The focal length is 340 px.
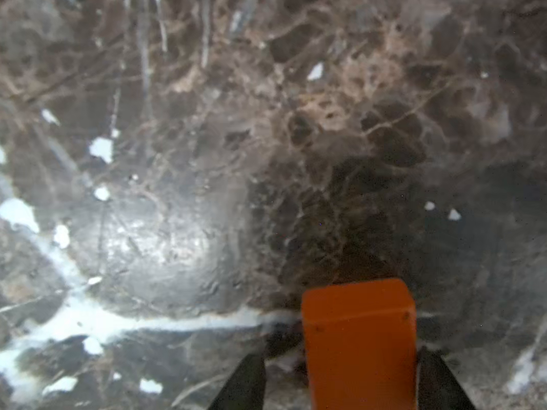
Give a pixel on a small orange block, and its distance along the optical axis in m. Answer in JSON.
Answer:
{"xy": [360, 336], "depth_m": 0.089}

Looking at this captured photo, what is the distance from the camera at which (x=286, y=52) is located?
0.274 feet

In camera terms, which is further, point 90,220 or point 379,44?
point 90,220

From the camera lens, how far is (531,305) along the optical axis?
0.099 m

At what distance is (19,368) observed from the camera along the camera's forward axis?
116mm

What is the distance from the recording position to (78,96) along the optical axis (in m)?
0.091

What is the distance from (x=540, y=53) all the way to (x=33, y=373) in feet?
0.536

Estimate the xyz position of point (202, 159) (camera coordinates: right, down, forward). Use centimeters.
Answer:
(-1.7, -1.1, 9.4)

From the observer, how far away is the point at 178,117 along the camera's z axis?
3.58 inches

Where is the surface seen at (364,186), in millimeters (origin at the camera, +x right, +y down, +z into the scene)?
(26, -5, 92)

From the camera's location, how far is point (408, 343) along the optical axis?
8.9 centimetres

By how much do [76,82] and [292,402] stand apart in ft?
0.339

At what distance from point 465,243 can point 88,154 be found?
104mm

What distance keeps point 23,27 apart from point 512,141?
0.124 m

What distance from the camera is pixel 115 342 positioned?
11.2 cm

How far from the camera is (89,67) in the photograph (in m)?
0.089

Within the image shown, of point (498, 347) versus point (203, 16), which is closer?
point (203, 16)
